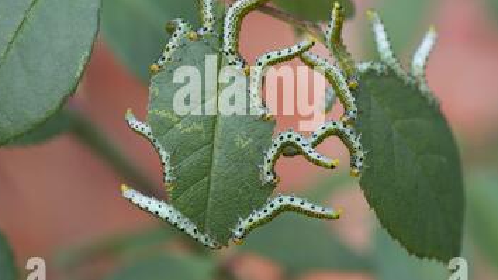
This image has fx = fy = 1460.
the green leaf at (208, 144) depth (from camera): 241 millimetres
camera depth of the chewed leaf at (410, 166): 268 millimetres
point (204, 117) depth value: 241 millimetres
line length the chewed leaf at (410, 166) to the green leaf at (208, 144): 46 millimetres
point (27, 102)–point (204, 117) distance: 32 millimetres
